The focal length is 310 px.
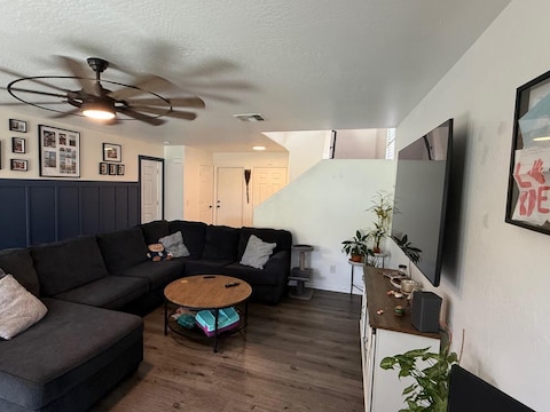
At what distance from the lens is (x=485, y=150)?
5.19ft

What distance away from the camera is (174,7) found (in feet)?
4.60

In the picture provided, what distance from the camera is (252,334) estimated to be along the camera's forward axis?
310 centimetres

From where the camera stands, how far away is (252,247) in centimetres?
423

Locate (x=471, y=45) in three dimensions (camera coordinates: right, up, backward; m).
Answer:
(1.07, 0.89, -1.81)

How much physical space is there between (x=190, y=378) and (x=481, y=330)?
196cm

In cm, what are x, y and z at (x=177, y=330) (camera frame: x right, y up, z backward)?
(-102, -128, -304)

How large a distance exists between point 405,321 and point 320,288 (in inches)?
107

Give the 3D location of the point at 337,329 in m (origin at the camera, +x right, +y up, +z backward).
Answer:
(0.65, -1.33, -3.37)

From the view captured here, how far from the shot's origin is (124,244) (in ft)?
12.2

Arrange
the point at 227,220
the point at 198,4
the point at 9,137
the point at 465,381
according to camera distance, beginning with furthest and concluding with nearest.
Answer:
the point at 227,220, the point at 9,137, the point at 198,4, the point at 465,381

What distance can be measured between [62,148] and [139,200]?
6.17 feet

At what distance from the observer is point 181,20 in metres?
1.51

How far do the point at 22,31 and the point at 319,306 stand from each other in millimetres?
3836

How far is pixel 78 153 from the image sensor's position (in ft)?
14.6

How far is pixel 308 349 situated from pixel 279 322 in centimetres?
60

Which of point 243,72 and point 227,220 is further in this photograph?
point 227,220

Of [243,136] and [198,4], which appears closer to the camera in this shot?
[198,4]

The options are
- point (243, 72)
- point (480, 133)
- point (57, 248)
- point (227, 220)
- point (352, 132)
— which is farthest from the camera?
point (227, 220)

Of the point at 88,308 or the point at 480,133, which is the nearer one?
the point at 480,133

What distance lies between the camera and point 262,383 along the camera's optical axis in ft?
7.69

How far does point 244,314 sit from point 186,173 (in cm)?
419

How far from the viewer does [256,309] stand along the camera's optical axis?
374 centimetres
